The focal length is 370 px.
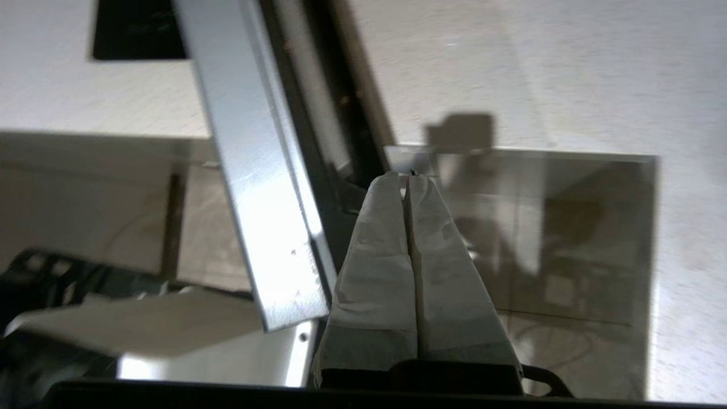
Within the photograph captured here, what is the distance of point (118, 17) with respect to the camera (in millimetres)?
493

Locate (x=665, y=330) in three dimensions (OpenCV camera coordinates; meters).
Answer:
(0.283, 0.120, 0.340)

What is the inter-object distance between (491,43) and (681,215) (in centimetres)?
24.7

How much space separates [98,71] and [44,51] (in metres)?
0.109

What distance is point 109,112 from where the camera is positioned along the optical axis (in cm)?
49.5

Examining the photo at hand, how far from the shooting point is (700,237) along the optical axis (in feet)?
1.100

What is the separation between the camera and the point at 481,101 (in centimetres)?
38.2

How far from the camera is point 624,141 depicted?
1.147 feet

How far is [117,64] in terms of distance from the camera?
1.621ft

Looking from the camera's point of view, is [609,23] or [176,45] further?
[176,45]

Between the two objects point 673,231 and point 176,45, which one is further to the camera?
point 176,45

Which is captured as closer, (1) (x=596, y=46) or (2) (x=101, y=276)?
(1) (x=596, y=46)

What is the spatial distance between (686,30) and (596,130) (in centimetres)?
11.7

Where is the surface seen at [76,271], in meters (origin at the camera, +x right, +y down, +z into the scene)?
(-0.348, 0.082, 0.436)

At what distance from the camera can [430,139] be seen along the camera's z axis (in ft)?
1.293

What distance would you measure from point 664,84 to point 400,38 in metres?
0.262

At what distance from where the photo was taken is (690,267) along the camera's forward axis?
33.7 cm

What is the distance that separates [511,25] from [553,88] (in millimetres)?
79

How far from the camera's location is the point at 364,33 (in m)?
0.414

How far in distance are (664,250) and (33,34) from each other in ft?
2.778

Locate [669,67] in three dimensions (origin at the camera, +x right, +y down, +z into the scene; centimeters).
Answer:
(28.7, -12.8, 34.1)
